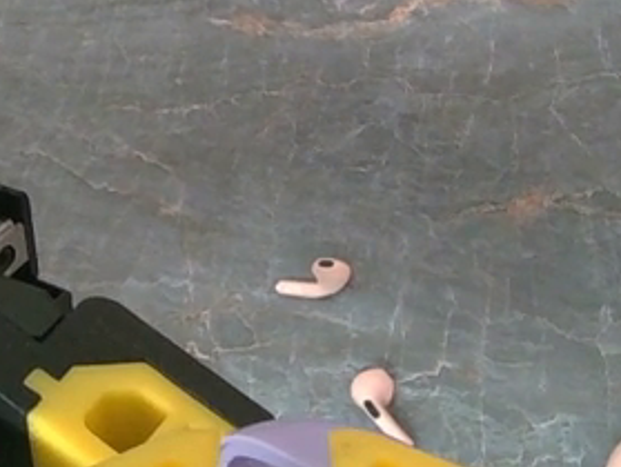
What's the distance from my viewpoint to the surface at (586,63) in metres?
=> 0.369
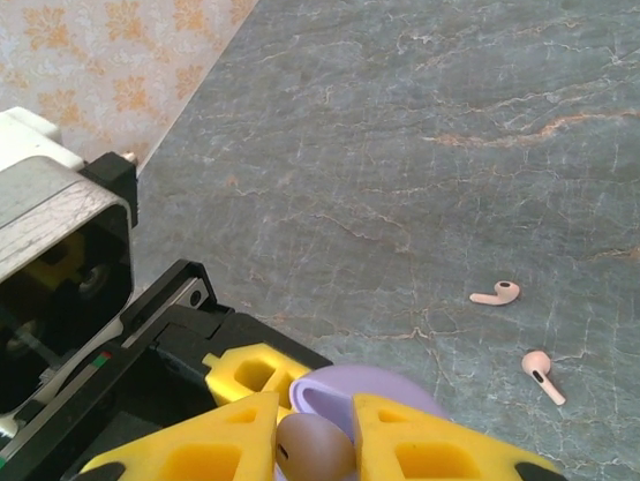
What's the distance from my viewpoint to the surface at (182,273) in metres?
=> 0.165
